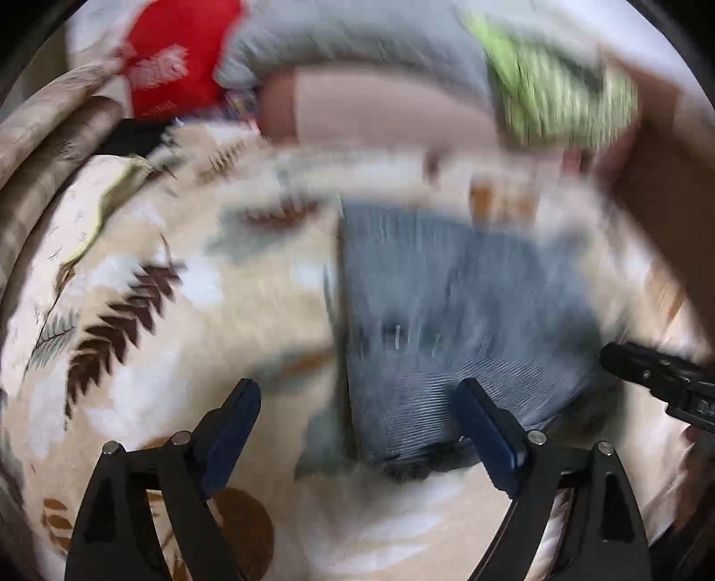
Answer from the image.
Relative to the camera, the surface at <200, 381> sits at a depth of 6.2 in.
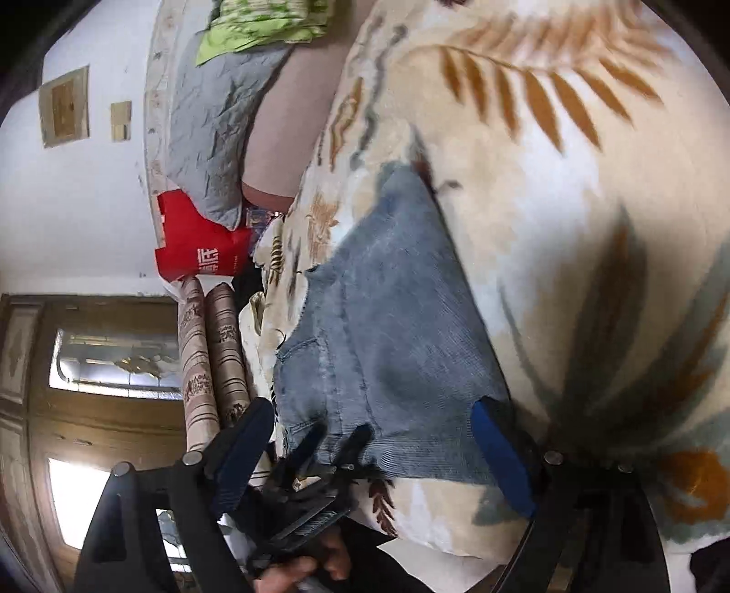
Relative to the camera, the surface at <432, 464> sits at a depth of 5.3 in.
